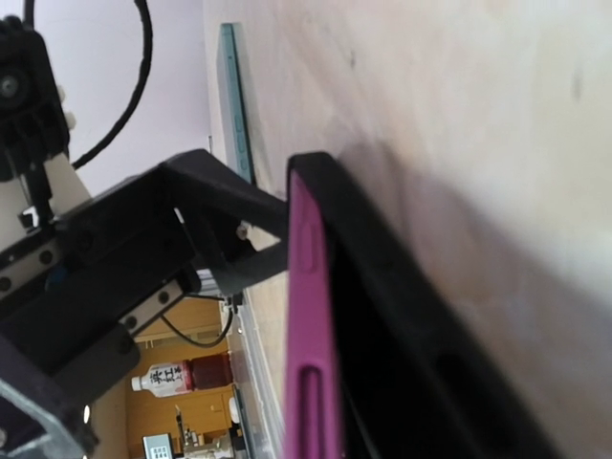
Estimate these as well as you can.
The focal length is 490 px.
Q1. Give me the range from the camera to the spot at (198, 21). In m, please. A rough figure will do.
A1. 0.65

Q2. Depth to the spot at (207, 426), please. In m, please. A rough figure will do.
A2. 6.55

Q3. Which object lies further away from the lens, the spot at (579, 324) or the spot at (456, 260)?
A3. spot at (456, 260)

